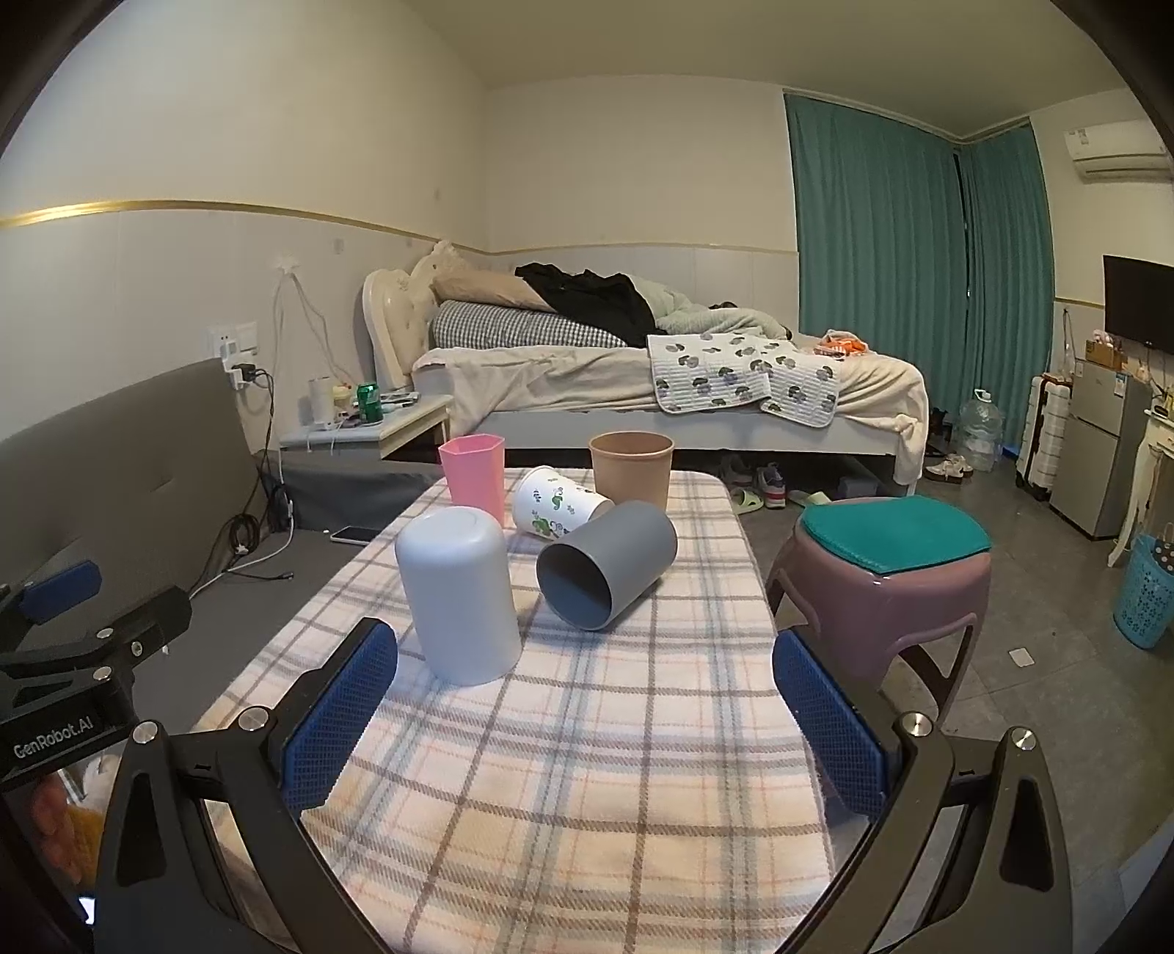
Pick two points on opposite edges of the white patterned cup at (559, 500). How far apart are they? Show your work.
True span ≈ 6.2 cm
Opposite edges: (539, 536), (571, 480)
Span in the image = √((571 − 539)² + (536 − 480)²) = 64 px
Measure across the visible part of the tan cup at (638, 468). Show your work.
True span ≈ 7.8 cm
Opposite edges: (592, 463), (670, 473)
Span in the image = √((670 − 592)² + (473 − 463)²) = 79 px
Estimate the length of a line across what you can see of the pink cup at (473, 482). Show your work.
True span ≈ 6.1 cm
Opposite edges: (447, 483), (505, 481)
Span in the image = √((505 − 447)² + (483 − 481)²) = 58 px
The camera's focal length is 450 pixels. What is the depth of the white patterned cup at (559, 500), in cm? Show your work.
Distance from the camera = focal length × true span ÷ span in the image = 450 × 6.2 ÷ 64 = 43.6 cm
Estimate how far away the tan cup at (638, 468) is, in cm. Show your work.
Distance from the camera = focal length × true span ÷ span in the image = 450 × 7.8 ÷ 79 = 44.4 cm
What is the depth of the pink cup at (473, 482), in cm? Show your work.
Distance from the camera = focal length × true span ÷ span in the image = 450 × 6.1 ÷ 58 = 47.3 cm
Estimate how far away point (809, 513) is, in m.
0.574
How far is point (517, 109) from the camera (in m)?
2.315
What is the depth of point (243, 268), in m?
0.870
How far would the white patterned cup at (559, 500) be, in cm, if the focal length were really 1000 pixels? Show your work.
Distance from the camera = focal length × true span ÷ span in the image = 1000 × 6.2 ÷ 64 = 96.9 cm
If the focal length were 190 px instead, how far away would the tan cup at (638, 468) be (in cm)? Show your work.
Distance from the camera = focal length × true span ÷ span in the image = 190 × 7.8 ÷ 79 = 18.8 cm
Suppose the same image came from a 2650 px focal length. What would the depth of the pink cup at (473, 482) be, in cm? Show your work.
Distance from the camera = focal length × true span ÷ span in the image = 2650 × 6.1 ÷ 58 = 278.7 cm
